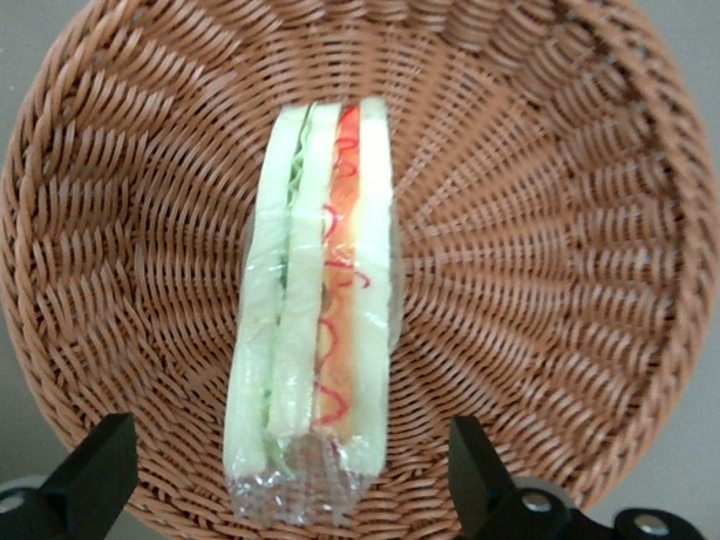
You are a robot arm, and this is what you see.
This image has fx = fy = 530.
Question: From the jaws, how far left or right is the basket at (553, 191) (inches)? Leave out the unit. Use signs: + is left.
Answer: -4.5

Question: From the jaws, how far left or right is the sandwich at (312, 315) (inches)? Leave out the unit. Count left as positive.
Answer: -0.2

Question: In the wrist camera, up or down from the end effector centerline, how far is the sandwich at (312, 315) (inches)? Leave out the unit. Positive means up.
Answer: +1.3

